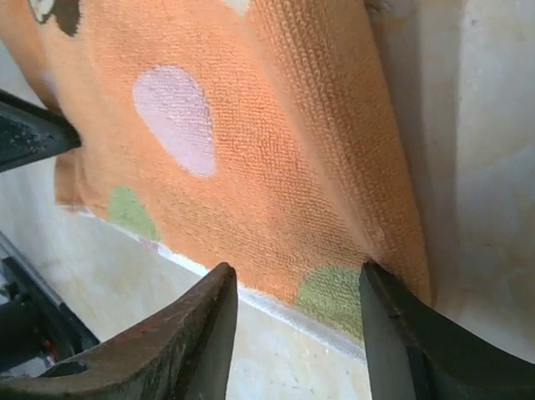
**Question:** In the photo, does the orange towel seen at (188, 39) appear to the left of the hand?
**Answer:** yes

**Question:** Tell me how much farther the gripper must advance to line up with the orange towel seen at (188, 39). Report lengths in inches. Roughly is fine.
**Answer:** 3 in

